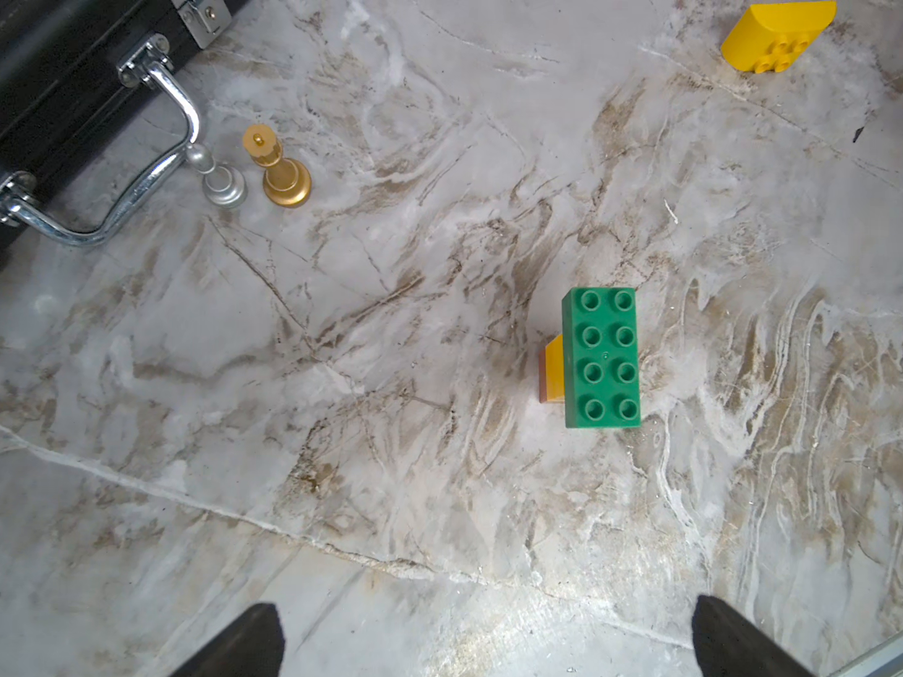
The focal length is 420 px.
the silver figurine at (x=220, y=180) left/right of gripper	left
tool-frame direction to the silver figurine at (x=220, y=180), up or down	up
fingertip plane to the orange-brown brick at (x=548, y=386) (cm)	16.1
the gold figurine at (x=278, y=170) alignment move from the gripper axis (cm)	left: 12.2, up: 8.3
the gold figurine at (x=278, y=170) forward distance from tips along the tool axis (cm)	21.1
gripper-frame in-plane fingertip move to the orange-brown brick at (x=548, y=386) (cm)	right: 3.7, down: 2.5
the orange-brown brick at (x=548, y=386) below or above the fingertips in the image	above
